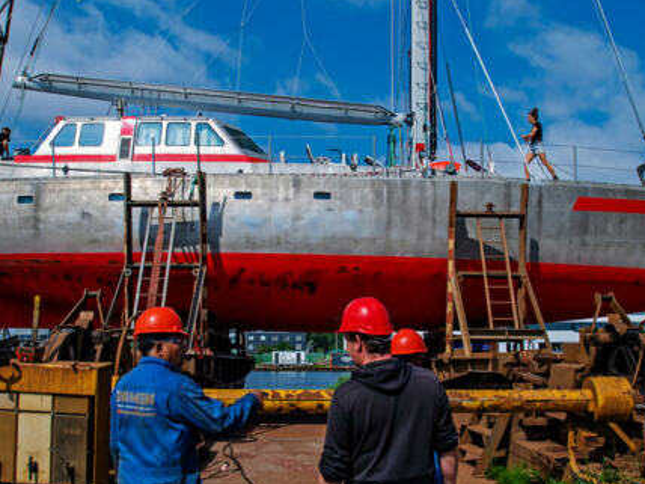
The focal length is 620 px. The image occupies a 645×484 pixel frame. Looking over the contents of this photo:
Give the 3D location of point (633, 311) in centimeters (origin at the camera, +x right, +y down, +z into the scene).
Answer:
(610, 141, 1273)

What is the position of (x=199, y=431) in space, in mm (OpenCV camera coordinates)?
(-619, 958, 3025)

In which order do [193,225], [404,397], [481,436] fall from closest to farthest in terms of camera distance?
1. [404,397]
2. [481,436]
3. [193,225]

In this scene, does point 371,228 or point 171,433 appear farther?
point 371,228

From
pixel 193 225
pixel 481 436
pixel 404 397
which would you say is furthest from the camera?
pixel 193 225

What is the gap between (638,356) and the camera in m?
6.80

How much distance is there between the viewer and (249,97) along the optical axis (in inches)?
550

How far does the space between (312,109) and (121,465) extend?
1229cm

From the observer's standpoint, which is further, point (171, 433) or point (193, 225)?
point (193, 225)

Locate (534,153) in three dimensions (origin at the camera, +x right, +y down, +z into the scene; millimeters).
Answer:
(3935, -1617, 12281)

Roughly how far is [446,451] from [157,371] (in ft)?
4.82

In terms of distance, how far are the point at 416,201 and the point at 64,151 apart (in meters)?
7.14

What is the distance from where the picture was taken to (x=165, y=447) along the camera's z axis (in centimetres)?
290

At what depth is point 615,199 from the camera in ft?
39.1

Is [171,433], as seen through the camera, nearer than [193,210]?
Yes

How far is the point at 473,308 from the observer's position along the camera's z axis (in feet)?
40.8

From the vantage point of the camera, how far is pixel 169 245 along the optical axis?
35.4 feet

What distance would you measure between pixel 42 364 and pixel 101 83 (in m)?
10.7

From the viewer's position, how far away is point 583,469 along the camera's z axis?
5432 millimetres

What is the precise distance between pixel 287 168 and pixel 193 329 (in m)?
4.67

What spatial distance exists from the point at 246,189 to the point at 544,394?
295 inches

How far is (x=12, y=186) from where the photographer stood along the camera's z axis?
38.3 ft

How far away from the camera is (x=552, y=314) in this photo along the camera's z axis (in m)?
13.6
